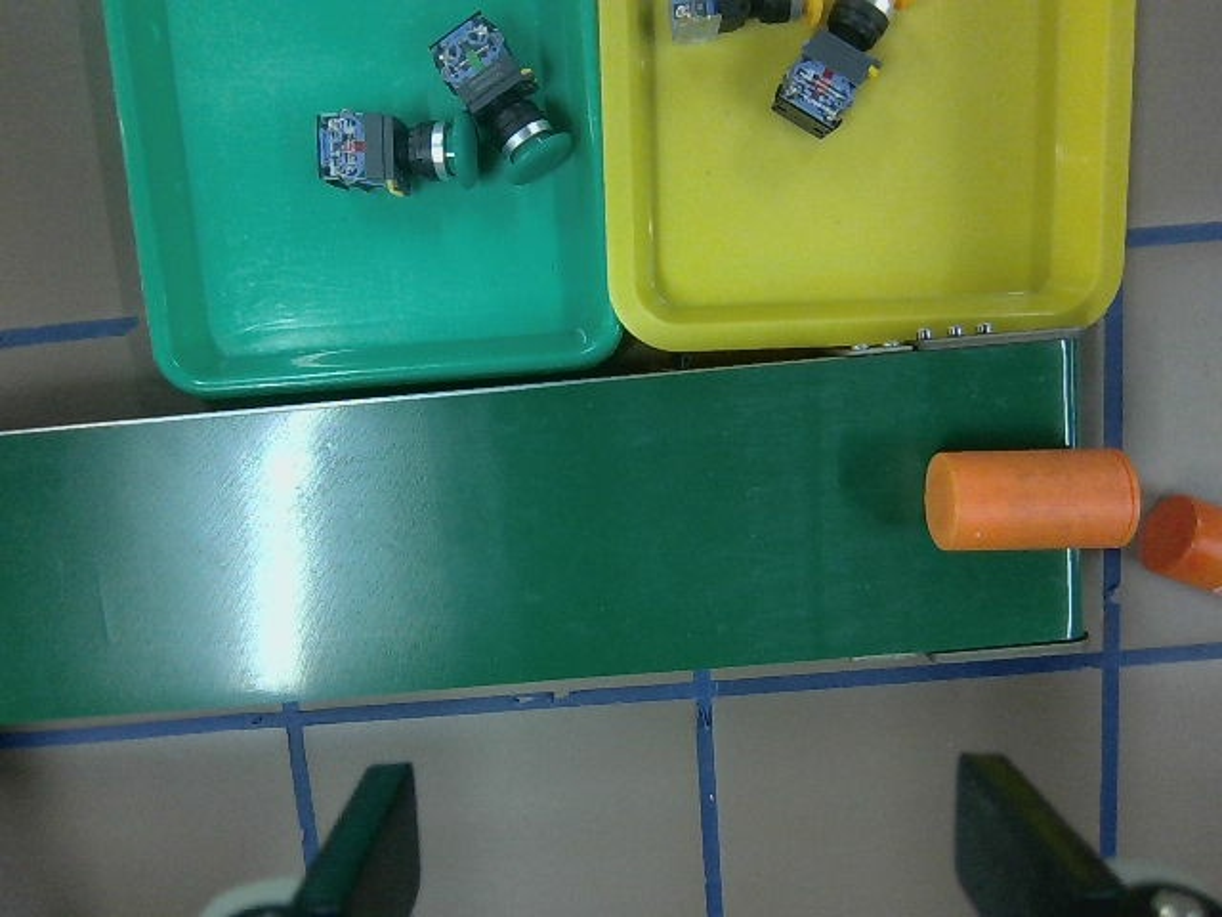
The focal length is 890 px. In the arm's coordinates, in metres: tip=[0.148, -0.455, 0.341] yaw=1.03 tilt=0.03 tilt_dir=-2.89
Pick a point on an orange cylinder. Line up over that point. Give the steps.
Orange cylinder: at (1041, 497)
Where the gripper would land: (653, 525)
Error right in the image ≈ 0.174 m
Error up in the image ≈ 0.016 m
Image right, in the arm's axes = (cos(yaw), sin(yaw)) = (cos(1.03), sin(1.03)) = (0.515, 0.857)
Image up, in the arm's axes = (-sin(yaw), cos(yaw)) = (-0.857, 0.515)
Move = error right × image right + error up × image up = 0.174 × (0.515, 0.857) + 0.016 × (-0.857, 0.515) = (0.076, 0.157) m
New position = tip + move = (0.148, -0.455) + (0.076, 0.157) = (0.224, -0.298) m
Distance to move = √(0.076² + 0.157²) = 0.174 m
Lined up already (within 0.02 m)? 0.174 ≥ 0.02, so no
